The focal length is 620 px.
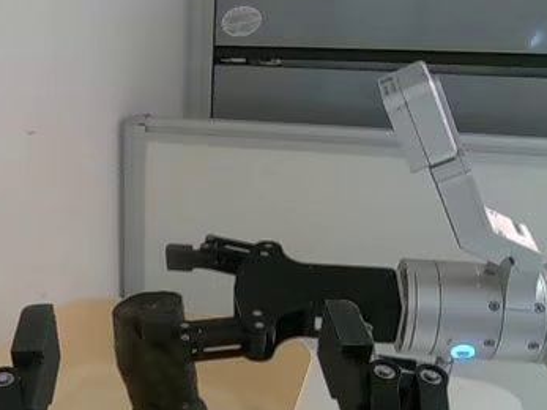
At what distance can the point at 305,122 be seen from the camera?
3.700ft

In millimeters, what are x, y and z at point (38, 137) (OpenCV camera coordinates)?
(-251, -73, 646)

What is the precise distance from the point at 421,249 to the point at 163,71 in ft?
1.596

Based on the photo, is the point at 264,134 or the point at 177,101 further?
the point at 177,101

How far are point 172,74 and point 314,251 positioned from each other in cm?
40.5

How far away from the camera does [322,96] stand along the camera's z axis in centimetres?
111.4

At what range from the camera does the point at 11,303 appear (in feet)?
2.062

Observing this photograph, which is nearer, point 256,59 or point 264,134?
point 264,134

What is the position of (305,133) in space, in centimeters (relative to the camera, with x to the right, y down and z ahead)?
(3.9, -9.3, 83.8)

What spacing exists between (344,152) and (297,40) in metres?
0.338

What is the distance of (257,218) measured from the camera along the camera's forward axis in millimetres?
872

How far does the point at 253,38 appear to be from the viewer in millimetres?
1104

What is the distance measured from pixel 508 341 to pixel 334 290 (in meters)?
0.097

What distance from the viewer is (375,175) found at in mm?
840

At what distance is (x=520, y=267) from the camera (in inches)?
13.39

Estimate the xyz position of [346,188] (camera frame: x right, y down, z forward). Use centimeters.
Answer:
(9.3, -2.1, 84.9)

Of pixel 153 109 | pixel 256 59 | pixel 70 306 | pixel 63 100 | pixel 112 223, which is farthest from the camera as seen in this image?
pixel 256 59

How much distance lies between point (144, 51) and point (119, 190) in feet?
0.684

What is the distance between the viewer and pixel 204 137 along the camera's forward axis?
0.859 metres

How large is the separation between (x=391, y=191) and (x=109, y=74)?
15.67 inches

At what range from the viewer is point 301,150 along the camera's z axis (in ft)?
2.776

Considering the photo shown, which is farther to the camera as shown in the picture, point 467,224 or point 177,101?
point 177,101

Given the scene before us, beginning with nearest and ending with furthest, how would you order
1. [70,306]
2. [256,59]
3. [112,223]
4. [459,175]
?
[459,175], [70,306], [112,223], [256,59]
